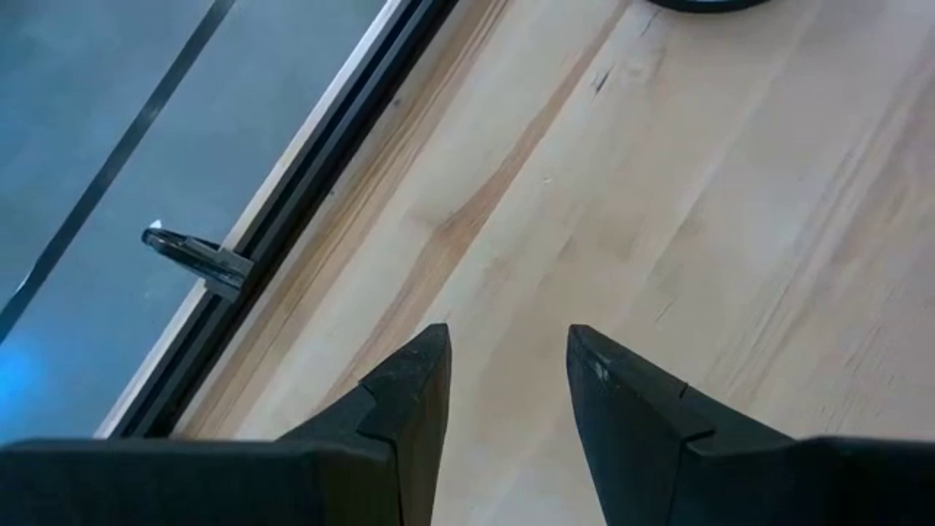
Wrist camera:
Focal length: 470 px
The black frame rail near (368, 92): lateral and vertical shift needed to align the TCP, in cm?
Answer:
7.2 to the left; 5.7 up
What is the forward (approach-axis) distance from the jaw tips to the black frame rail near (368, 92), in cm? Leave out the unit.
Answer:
20.5
